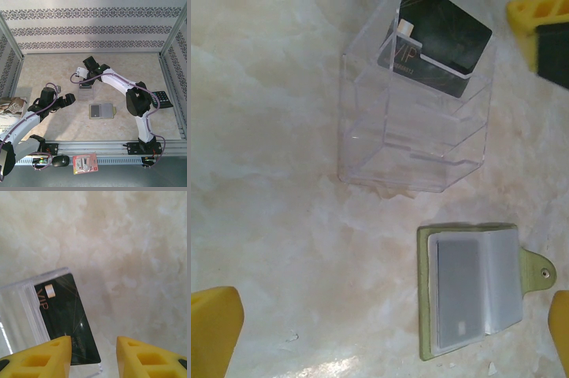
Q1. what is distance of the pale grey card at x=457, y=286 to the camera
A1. 26.5 cm

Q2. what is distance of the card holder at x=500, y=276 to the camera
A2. 30.8 cm

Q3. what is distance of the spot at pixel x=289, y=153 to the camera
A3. 19.5 cm

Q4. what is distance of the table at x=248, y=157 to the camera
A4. 18.1 cm

